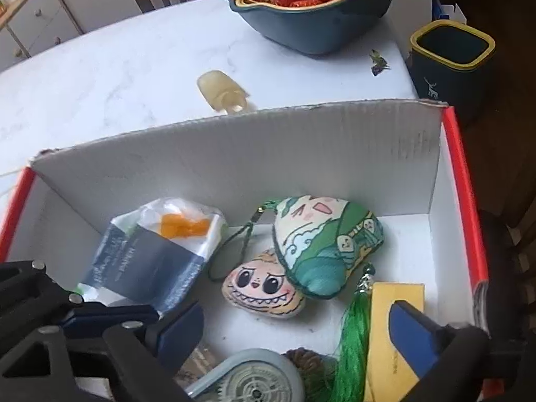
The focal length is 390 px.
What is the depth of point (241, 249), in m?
0.281
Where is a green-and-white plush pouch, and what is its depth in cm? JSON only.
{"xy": [328, 248], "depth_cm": 21.2}
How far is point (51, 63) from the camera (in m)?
0.538
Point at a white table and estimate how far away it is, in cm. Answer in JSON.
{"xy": [101, 88], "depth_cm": 44.6}
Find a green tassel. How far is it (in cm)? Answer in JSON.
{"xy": [351, 361], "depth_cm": 20.2}
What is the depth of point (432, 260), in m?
0.249
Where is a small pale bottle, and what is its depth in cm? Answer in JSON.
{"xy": [222, 90], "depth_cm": 36.2}
